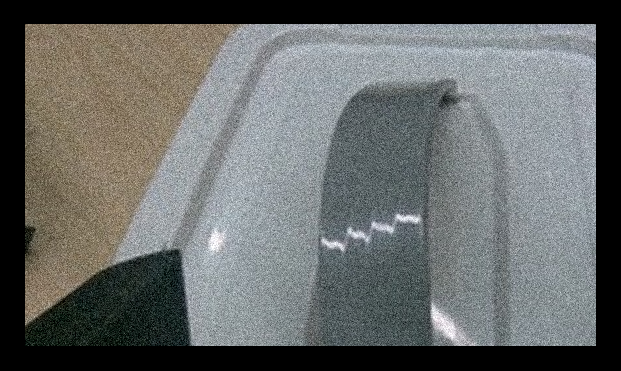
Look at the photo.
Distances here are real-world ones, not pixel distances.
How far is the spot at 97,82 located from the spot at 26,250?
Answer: 13.6 cm.
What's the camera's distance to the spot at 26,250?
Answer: 36.5 cm.
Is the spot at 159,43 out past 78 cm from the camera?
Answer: Nope.
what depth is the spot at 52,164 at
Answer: 40.6 cm.
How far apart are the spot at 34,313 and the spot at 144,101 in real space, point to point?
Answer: 15.7 cm.
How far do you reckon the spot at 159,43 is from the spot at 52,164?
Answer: 11.8 cm.
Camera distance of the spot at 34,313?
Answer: 34.6 cm.
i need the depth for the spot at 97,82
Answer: 44.1 cm.
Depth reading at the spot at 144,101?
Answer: 42.3 cm.
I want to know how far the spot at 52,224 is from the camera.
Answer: 37.8 cm.
